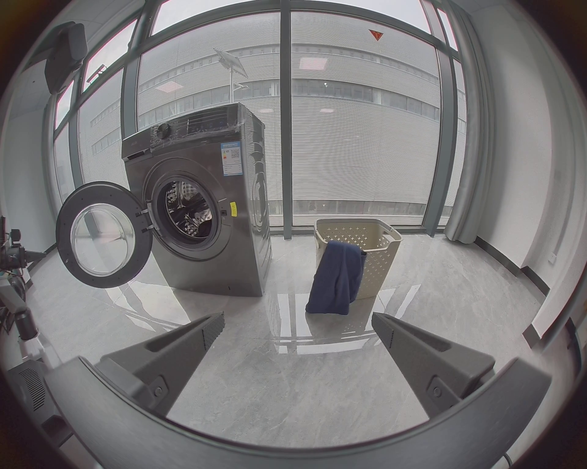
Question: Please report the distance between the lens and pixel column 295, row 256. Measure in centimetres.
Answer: 112.7cm

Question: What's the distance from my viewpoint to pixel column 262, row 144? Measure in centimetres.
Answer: 71.5cm

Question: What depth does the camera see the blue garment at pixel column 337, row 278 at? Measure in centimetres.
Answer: 58.4cm

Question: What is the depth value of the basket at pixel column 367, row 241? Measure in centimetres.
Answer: 85.4cm

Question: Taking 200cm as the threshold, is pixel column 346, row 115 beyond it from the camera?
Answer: no

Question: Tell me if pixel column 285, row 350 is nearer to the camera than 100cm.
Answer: yes

